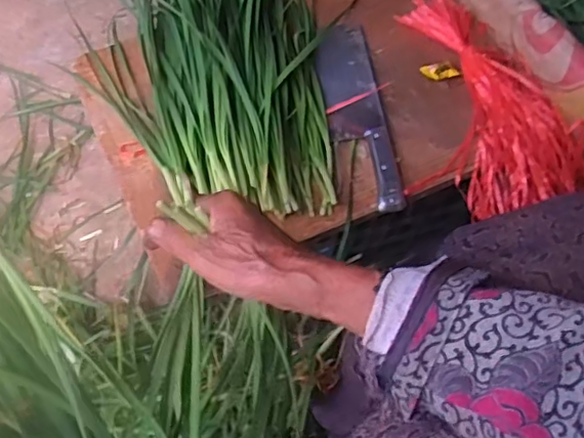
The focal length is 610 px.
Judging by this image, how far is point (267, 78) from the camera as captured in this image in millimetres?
711

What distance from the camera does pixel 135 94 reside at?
2.441 feet

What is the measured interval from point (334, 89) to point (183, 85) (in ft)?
0.607

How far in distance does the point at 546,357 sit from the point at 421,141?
1.421 ft

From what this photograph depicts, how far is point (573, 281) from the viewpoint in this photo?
17.08 inches

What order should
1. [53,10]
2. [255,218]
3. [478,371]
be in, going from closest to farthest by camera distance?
[478,371]
[255,218]
[53,10]

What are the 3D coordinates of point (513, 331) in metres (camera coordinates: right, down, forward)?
(0.128, 0.065, 0.352)

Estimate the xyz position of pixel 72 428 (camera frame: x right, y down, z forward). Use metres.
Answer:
(-0.135, 0.129, 0.374)

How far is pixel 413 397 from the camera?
1.235 ft

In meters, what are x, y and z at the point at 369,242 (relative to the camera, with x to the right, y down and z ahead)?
(0.114, 0.034, 0.897)

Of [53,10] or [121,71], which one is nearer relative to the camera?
[121,71]

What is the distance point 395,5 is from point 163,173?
0.400 m

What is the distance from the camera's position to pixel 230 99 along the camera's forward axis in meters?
0.678

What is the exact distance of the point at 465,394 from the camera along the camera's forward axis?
1.185ft

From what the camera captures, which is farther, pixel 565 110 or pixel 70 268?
pixel 70 268

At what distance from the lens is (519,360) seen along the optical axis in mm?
345

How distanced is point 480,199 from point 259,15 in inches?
13.92

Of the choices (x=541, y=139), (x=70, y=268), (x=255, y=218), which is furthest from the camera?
(x=70, y=268)

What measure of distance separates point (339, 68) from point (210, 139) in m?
0.216

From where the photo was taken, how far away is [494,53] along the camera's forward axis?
82.4cm

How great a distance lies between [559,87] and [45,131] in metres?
0.840

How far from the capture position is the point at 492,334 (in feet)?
1.166
